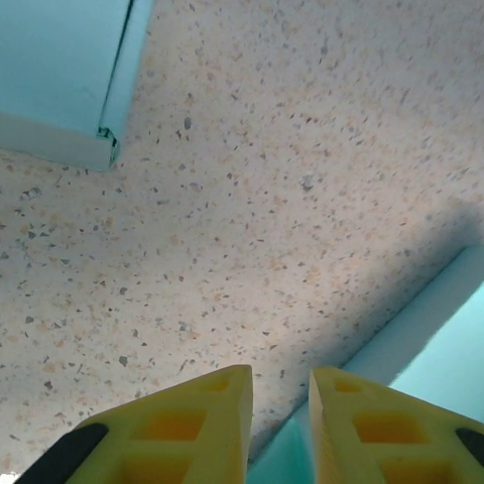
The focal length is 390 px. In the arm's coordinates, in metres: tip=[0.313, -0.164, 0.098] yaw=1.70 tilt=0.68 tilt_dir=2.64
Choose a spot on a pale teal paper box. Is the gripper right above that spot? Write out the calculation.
Pale teal paper box: at (46, 68)
Going straight down, the gripper lands at: (195, 329)
Gap right in the image ≈ -0.056 m
Gap up in the image ≈ 0.087 m
Image right, in the arm's axes = (cos(yaw), sin(yaw)) = (cos(1.70), sin(1.70)) = (-0.129, 0.992)
Image up, in the arm's axes = (-sin(yaw), cos(yaw)) = (-0.992, -0.129)
Move = gap right × image right + gap up × image up = -0.056 × (-0.129, 0.992) + 0.087 × (-0.992, -0.129) = (-0.079, -0.067) m
New position = tip + move = (0.313, -0.164) + (-0.079, -0.067) = (0.234, -0.231) m
Length of the move = √((-0.079)² + (-0.067)²) = 0.104 m
Lined up (within 0.02 m)? 0.104 ≥ 0.02, so no
